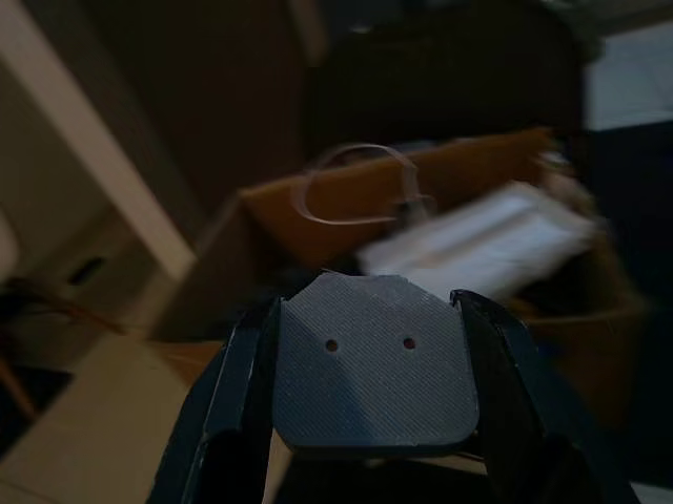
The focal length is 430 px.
Q1. Estimate the true distance between point (33, 26) and the grey plate near (369, 360). Don't use digits.
A1. one hundred ten centimetres

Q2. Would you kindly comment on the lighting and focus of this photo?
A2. The photo is very dark, and the background is blurry while the gripper in front is sharper.

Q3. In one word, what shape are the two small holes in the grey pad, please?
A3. Round

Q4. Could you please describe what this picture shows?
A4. A dark gripper with a grey ribbed pad is in front of an open cardboard box holding a white item, a thin pale cable and other blurry things, in a dim room with a tiled floor.

